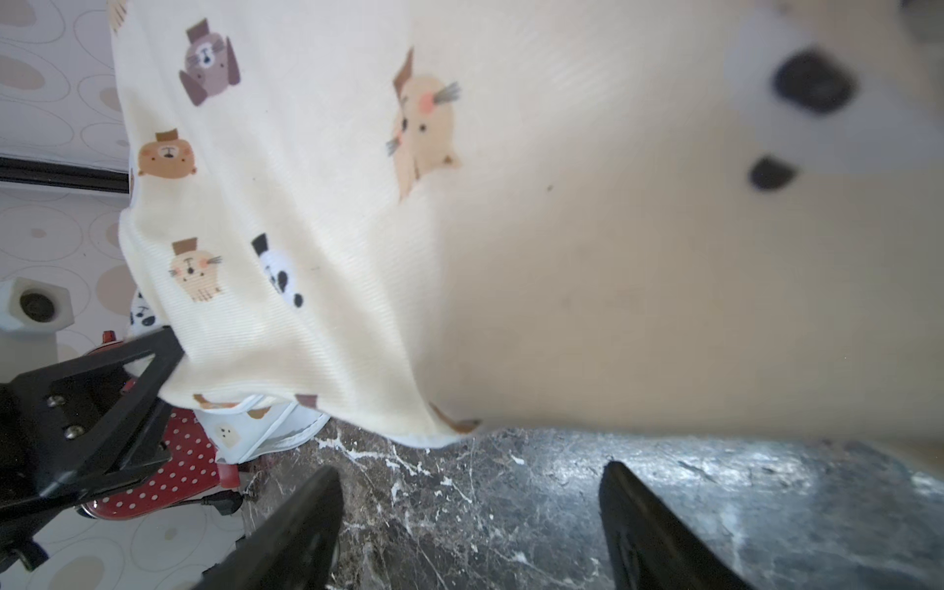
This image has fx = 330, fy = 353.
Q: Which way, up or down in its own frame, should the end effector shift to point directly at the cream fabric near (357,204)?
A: up
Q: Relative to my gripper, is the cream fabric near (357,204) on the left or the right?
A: left
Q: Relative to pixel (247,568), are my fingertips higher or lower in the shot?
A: higher
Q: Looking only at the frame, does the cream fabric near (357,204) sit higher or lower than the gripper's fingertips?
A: higher
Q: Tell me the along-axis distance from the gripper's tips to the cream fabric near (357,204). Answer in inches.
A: 2.5
